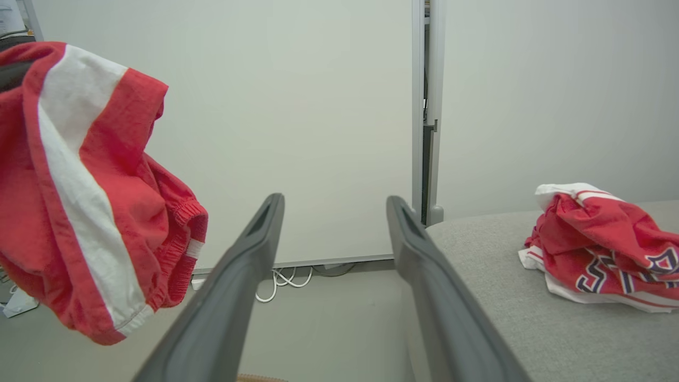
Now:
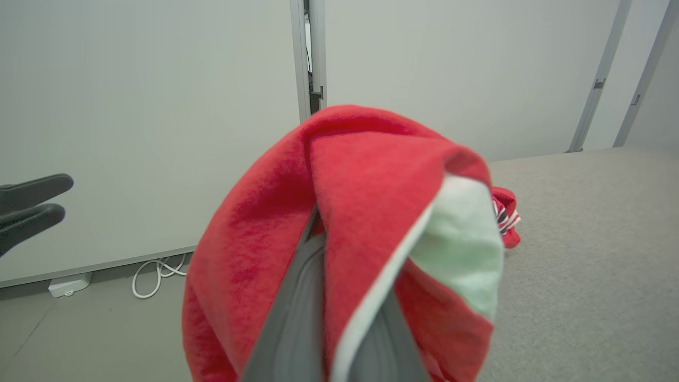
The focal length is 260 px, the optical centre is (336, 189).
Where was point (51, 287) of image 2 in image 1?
[193, 281]
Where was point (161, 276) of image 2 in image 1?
[277, 284]
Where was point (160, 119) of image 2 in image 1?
[296, 150]
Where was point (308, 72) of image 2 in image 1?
[424, 108]
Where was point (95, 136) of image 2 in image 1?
[247, 163]
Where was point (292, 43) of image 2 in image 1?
[411, 83]
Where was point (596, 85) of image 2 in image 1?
out of view
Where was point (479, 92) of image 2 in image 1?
[614, 121]
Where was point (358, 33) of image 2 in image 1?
[477, 69]
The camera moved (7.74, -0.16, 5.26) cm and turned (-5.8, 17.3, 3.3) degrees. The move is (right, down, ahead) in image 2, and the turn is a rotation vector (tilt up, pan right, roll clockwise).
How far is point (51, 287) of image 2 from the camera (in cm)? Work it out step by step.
In image 1: (193, 281)
Lens distortion: too large to triangulate
Estimated depth ≈ 69.4 cm
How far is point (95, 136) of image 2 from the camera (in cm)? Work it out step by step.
In image 1: (247, 163)
Lens distortion: too large to triangulate
Estimated depth ≈ 57.5 cm
